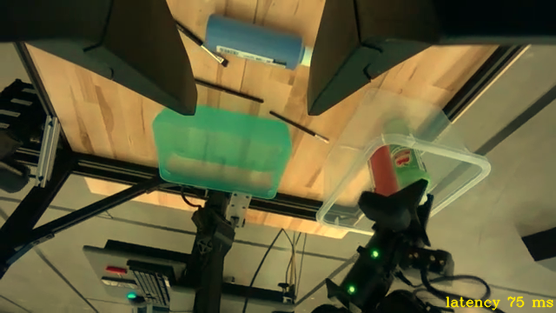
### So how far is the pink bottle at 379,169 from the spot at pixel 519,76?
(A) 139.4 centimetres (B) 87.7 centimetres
(A)

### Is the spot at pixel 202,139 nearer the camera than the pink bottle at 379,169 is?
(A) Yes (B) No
(B)

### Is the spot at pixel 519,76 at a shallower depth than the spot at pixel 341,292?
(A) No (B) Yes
(A)

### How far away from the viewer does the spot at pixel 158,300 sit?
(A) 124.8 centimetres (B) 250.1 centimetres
(A)

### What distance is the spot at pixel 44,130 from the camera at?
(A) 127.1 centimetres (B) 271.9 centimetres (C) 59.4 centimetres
(C)

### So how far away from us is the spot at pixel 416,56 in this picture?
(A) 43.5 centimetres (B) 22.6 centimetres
(A)

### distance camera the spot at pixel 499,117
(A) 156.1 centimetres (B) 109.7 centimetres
(A)

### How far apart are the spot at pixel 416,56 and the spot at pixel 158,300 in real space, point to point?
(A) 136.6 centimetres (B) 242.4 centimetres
(A)

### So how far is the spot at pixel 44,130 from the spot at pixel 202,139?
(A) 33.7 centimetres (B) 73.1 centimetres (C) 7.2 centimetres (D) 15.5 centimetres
(A)

